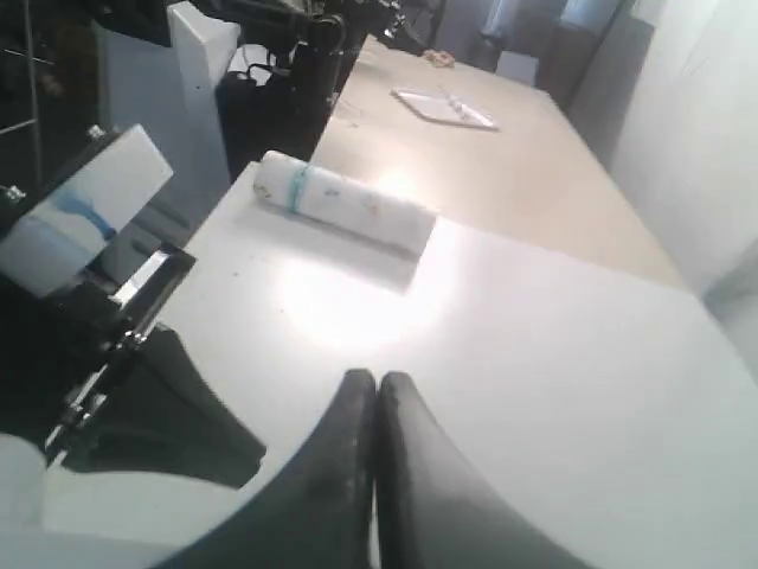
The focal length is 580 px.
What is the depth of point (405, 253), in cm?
79.8
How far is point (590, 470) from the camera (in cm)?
54.5
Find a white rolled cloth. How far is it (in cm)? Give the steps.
Pixel: (346, 202)
Edge pixels: (259, 172), (429, 235)
Span in the image = √((429 − 259)² + (235 − 172)²) = 181 px
True span ≈ 23.8 cm
Depth = focal length × true span / span in the image = 580 × 23.8 / 181 = 76.3 cm
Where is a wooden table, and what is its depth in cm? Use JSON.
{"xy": [498, 154], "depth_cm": 133.7}
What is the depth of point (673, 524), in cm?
51.1
